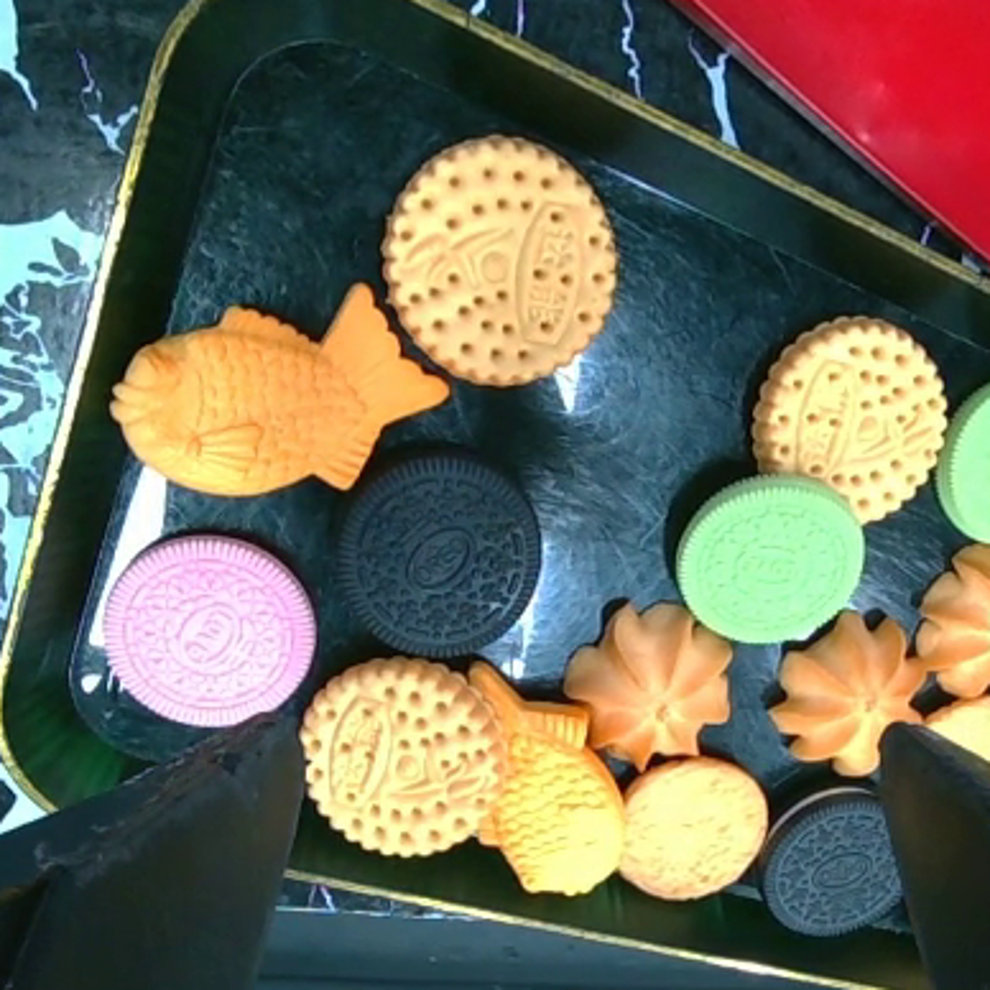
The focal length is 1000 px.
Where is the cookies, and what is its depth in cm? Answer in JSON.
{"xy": [771, 554], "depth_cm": 23.0}
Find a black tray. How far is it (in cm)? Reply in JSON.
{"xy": [669, 345], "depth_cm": 22.5}
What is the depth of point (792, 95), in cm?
20.8
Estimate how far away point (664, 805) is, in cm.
25.5
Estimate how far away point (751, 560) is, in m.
0.231
